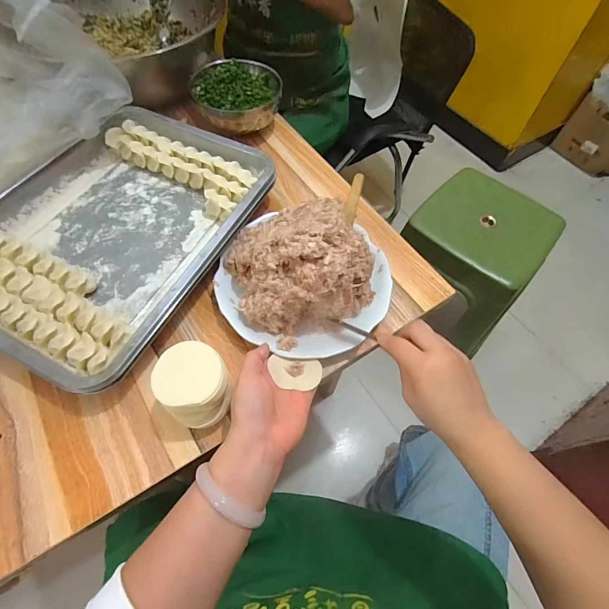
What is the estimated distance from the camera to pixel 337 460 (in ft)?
3.33

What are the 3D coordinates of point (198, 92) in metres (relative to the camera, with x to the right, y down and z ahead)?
(-0.177, -0.353, 0.584)

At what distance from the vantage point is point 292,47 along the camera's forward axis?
0.81 m

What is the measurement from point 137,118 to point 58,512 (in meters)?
0.54

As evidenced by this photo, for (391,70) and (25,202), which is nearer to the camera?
(25,202)

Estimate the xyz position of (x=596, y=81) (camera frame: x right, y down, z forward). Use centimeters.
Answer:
(109.2, -83.3, 131.1)

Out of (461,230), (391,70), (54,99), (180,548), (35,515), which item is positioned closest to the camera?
(180,548)

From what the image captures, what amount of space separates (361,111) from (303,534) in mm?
1104

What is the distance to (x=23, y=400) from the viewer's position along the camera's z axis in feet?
1.27

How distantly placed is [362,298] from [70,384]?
1.032 ft

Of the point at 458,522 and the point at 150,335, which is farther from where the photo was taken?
the point at 458,522

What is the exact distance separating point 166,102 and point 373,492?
3.093 ft

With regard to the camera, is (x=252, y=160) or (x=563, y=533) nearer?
(x=563, y=533)

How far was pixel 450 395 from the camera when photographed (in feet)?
1.00

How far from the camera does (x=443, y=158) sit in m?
1.57

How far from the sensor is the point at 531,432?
1.04m

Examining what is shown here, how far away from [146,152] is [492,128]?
1.51m

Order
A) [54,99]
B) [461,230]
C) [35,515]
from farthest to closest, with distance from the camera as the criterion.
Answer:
[461,230] > [54,99] > [35,515]

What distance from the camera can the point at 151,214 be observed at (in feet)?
1.63

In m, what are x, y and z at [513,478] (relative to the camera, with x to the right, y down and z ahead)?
(0.172, 0.143, 0.288)

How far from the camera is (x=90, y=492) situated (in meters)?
0.35

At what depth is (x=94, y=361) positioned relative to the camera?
365 mm

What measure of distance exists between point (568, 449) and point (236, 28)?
4.214 feet
